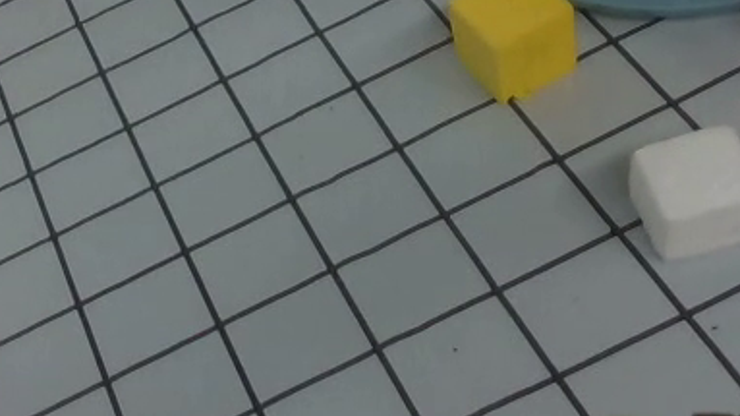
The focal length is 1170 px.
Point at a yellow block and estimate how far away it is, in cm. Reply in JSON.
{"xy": [512, 24], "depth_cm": 46.2}
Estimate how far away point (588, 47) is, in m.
0.49
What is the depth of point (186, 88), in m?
0.54
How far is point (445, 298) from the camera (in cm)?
43.4
